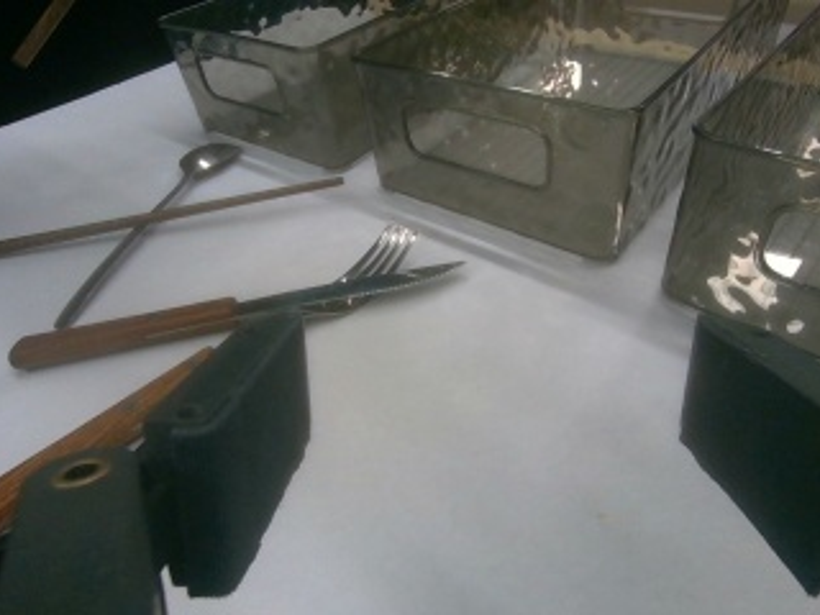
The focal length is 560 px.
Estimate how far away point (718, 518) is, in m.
0.174
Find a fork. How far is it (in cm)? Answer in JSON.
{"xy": [388, 252], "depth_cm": 28.6}
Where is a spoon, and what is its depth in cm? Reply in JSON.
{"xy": [206, 160], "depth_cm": 37.1}
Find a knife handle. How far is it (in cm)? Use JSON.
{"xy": [70, 344], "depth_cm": 24.3}
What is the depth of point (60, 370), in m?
0.246
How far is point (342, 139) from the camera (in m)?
0.340
